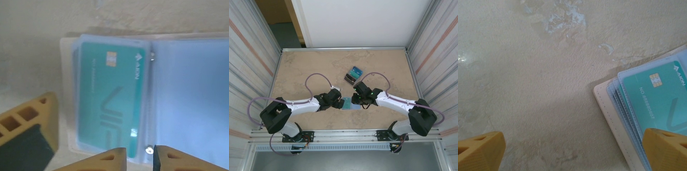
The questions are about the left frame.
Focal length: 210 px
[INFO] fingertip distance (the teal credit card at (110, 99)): 73 mm
